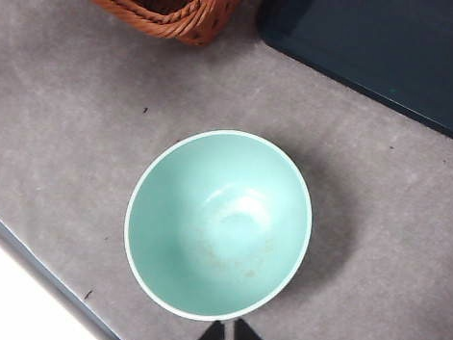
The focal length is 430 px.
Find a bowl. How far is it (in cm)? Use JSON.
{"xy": [217, 217], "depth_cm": 32.0}
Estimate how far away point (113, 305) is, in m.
0.33
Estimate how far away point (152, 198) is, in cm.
29.3
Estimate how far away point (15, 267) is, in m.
0.36
